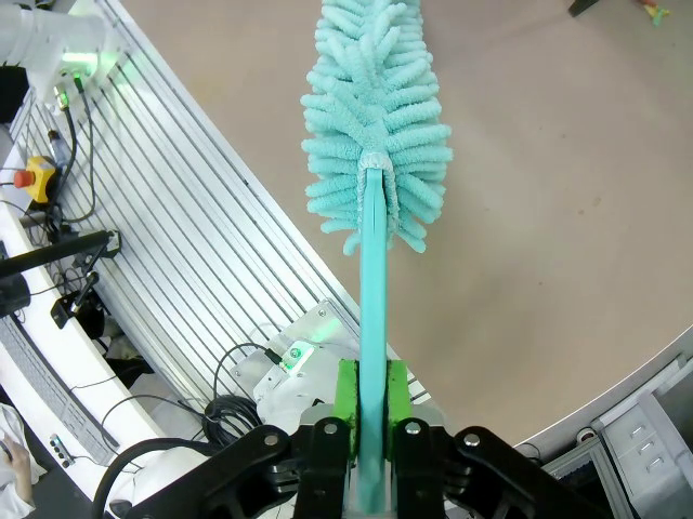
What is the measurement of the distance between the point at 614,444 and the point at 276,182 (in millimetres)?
1567

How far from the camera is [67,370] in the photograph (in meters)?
0.667

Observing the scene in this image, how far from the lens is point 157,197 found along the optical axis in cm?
62.3

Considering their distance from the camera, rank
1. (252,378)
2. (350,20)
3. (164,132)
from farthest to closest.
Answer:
(252,378) > (164,132) > (350,20)

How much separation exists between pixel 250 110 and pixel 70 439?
2.992 ft

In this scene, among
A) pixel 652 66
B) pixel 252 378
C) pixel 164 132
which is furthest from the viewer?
pixel 252 378

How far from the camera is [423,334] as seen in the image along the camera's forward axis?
437 millimetres

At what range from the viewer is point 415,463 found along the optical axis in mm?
91

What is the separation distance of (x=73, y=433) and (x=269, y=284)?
648 mm

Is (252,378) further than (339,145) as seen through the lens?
Yes

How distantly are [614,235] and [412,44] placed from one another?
332 millimetres

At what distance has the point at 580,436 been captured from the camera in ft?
4.285

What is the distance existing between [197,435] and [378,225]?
76.8 cm

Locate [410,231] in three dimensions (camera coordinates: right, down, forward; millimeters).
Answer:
(30, -17, 177)

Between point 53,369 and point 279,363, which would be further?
point 53,369

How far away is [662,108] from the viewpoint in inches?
11.93

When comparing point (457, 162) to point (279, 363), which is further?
point (279, 363)

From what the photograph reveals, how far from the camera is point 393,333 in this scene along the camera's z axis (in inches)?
17.49

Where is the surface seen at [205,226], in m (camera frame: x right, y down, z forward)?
(-0.230, -0.070, 0.617)

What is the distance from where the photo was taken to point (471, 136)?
369mm

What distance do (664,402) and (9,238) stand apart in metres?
2.235

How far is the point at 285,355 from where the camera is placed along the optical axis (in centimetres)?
61.2

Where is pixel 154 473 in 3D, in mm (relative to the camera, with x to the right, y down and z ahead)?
(-178, 192, 302)
